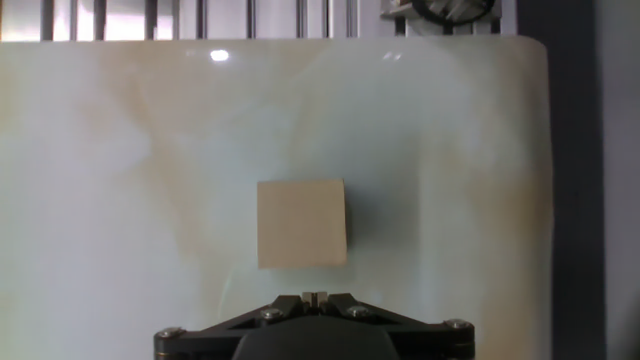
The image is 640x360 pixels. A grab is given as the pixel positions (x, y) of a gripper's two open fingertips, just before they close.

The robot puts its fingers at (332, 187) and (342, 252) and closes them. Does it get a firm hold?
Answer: No

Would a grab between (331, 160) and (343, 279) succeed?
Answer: Yes

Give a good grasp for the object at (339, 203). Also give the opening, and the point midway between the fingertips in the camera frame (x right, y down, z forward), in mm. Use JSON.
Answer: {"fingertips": [[246, 224], [354, 218]], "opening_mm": 79, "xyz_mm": [-16, 33, 329]}

